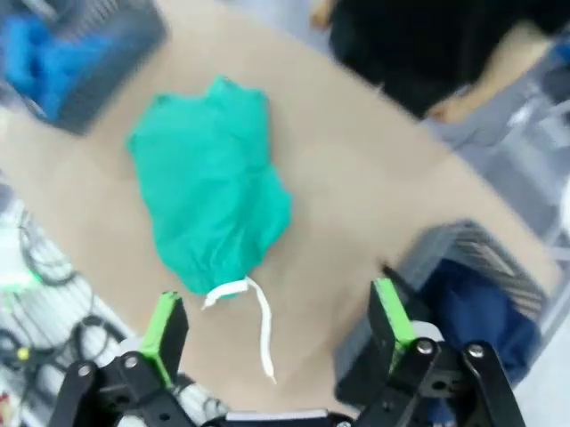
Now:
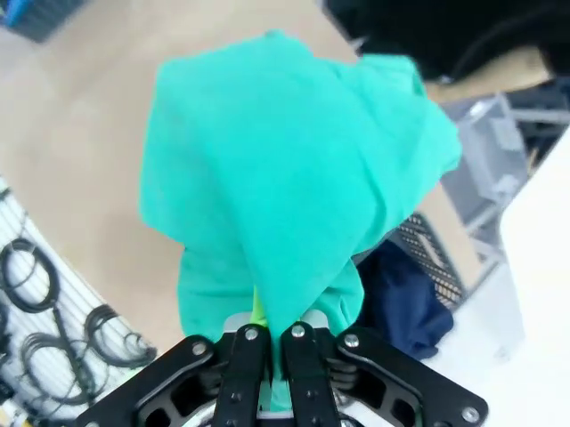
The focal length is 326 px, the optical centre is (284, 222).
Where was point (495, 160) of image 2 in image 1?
[551, 164]
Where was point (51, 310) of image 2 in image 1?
hidden
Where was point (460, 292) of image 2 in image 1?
[539, 298]
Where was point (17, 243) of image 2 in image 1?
[89, 320]
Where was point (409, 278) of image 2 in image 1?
[477, 291]
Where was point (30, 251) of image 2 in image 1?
[101, 326]
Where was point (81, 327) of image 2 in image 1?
hidden
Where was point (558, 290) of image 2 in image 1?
out of view
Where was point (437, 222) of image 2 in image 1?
[501, 232]
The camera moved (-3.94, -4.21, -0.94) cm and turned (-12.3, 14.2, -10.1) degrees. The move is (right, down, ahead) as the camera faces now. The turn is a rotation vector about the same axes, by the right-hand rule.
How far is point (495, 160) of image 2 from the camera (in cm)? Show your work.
Same point in image 1: (551, 164)
Lens distortion: too large to triangulate
Estimated depth ≈ 162.8 cm
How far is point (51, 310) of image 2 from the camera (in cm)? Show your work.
Same point in image 1: hidden, so can't triangulate
Estimated depth ≈ 59.2 cm
